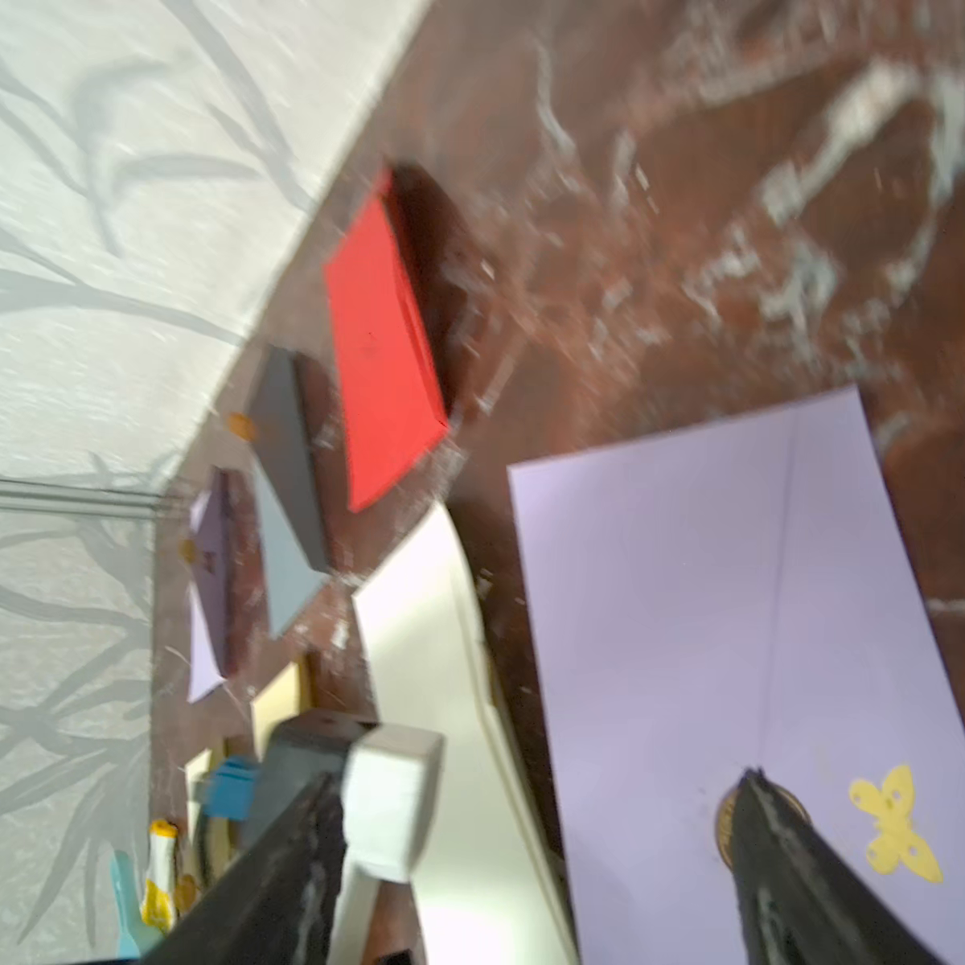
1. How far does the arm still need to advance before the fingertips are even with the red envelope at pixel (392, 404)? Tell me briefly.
Around 28.7 centimetres to go.
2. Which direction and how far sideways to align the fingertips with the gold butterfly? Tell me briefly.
About 10.1 centimetres to the right.
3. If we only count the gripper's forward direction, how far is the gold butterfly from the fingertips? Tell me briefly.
The gold butterfly is 3.1 centimetres ahead.
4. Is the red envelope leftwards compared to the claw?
yep
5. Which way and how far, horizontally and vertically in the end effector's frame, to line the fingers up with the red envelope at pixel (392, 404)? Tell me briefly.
It's 9.8 centimetres to the left and 2.9 centimetres down.
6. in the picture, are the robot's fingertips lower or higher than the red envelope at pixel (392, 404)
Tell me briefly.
In the picture, the robot's fingertips appear lower than the red envelope at pixel (392, 404).
